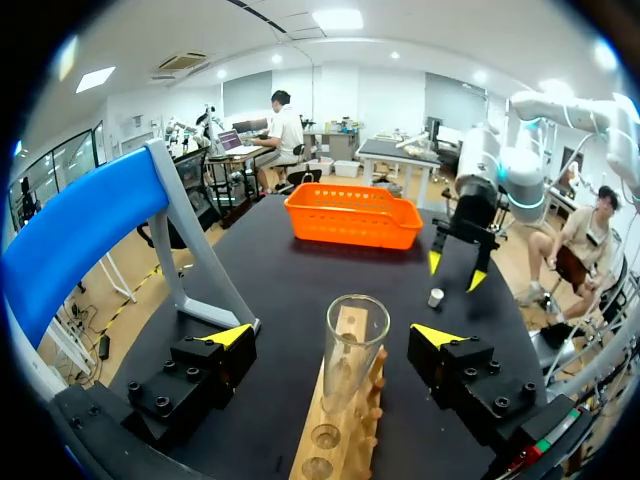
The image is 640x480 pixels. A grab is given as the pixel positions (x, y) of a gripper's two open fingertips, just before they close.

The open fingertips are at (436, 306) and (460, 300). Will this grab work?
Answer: No

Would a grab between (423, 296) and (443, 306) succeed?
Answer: Yes

